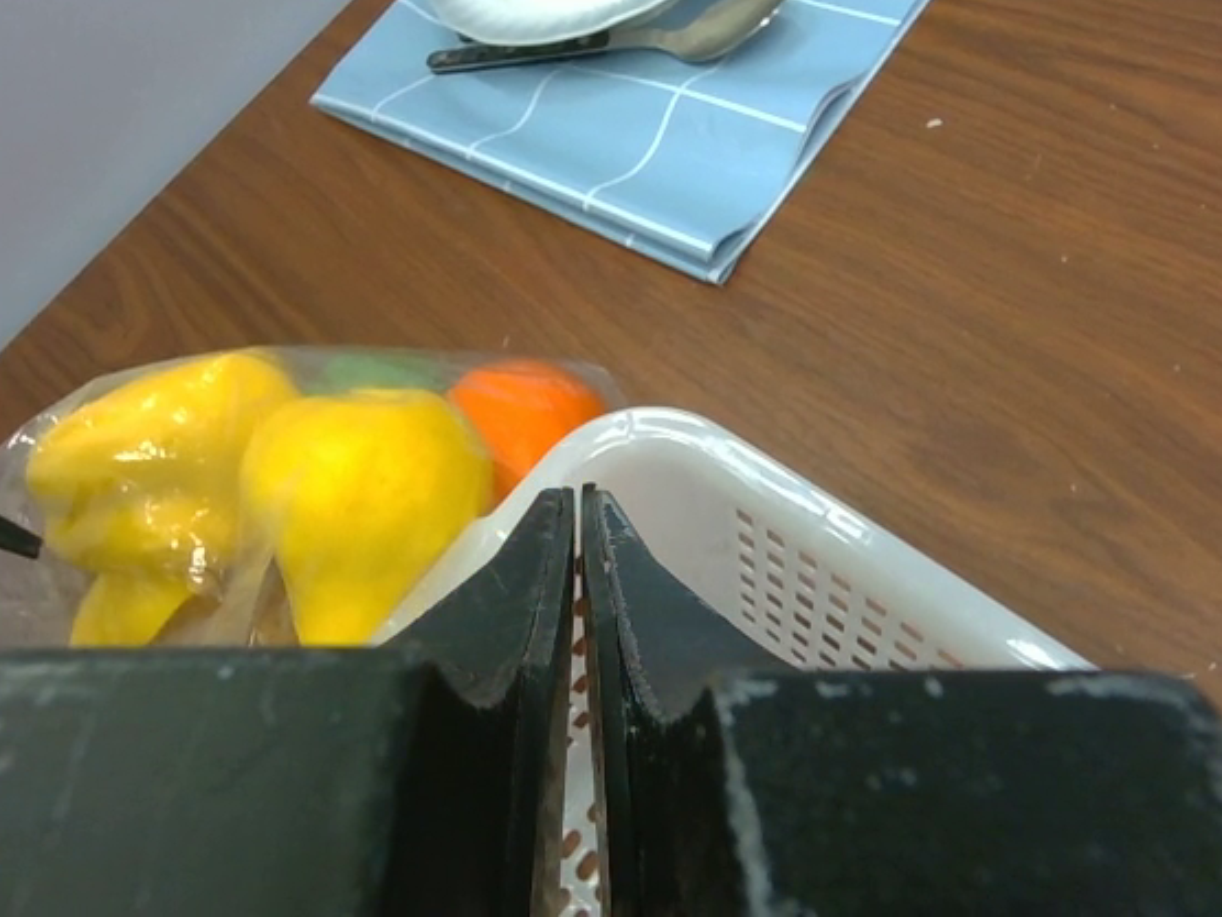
[request] Suppose a pointer is wrongly resting on the yellow fruit seen at [361, 482] instead of the spoon seen at [737, 16]. To fix it, should it slide left or right in the picture?
[reply] Right
[request] Suppose the yellow fruit seen at [361, 482] and the spoon seen at [737, 16] switched positions. On which side of the yellow fruit seen at [361, 482] would the spoon seen at [737, 16] then be, right or left?
[reply] Left
[request] With y pointing up, when moving the mouse from the spoon seen at [737, 16] to the yellow fruit seen at [361, 482], is the vertical offset negative or positive?
[reply] Negative
[request] If objects in the photo were listed from top to bottom, which of the yellow fruit seen at [361, 482] or the spoon seen at [737, 16] would come earlier?
[reply] The spoon
